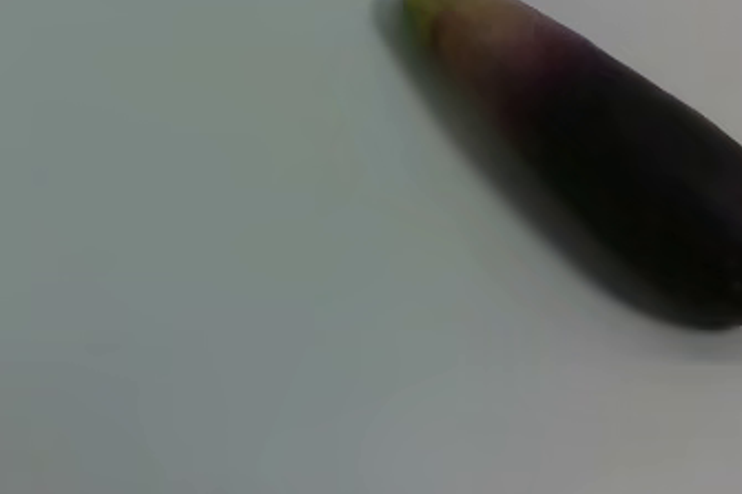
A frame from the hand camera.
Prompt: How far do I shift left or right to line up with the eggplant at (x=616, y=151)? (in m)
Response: 0.126 m right

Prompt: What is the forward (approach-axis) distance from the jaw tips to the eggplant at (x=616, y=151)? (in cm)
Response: 25.9 cm

